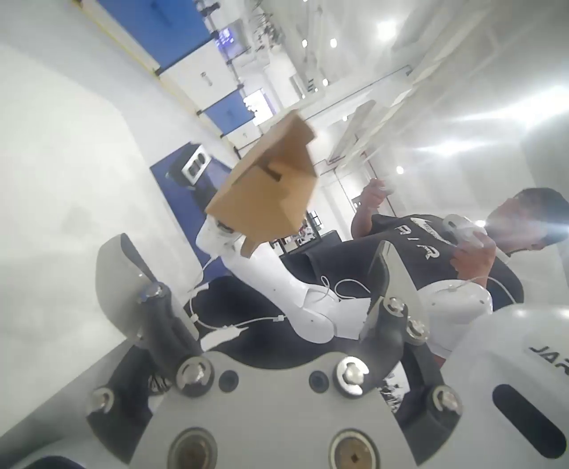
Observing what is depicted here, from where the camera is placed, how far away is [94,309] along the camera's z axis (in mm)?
306

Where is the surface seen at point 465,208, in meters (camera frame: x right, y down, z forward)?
(5.129, -0.705, 5.525)

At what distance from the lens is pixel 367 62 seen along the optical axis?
501.2cm

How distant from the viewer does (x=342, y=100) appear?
559.1cm

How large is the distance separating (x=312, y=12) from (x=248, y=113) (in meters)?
2.551

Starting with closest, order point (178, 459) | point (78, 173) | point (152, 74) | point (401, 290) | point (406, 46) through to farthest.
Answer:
point (178, 459) → point (401, 290) → point (78, 173) → point (152, 74) → point (406, 46)

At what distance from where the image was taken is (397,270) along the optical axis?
0.103m

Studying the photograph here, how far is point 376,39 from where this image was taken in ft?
14.563

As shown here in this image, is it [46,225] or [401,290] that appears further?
[46,225]

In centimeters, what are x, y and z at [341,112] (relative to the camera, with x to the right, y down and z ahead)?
(180.3, -338.4, 579.8)

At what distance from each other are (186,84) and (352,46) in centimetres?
425.1

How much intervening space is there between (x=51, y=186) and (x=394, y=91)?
6925 millimetres

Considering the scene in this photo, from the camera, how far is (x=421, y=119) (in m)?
5.391

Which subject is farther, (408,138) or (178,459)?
(408,138)

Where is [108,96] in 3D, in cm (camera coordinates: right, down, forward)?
(-153.5, -125.7, 181.8)

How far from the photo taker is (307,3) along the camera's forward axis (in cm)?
430.1

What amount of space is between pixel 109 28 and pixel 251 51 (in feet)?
14.314

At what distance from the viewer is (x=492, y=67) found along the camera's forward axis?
346.5cm

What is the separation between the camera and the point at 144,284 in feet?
0.263

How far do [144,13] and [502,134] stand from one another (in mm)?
6482

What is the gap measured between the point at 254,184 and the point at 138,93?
3199mm

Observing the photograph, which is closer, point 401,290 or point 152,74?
point 401,290

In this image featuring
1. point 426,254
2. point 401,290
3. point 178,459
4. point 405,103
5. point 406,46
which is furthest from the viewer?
point 405,103
